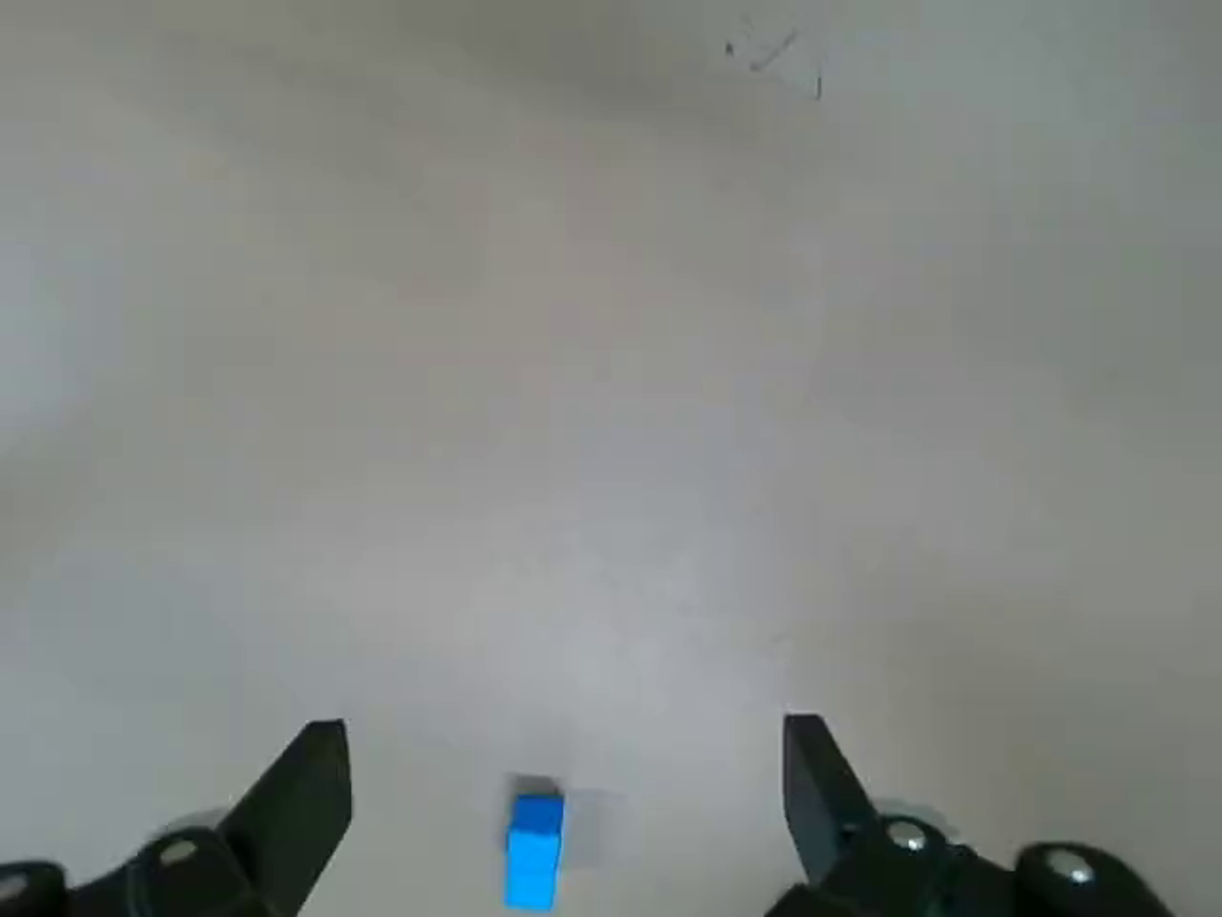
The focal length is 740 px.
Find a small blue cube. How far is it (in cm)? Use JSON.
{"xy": [531, 864], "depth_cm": 28.8}
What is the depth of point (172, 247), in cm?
23.4
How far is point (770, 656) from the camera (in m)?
0.280
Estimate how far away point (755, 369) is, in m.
0.245
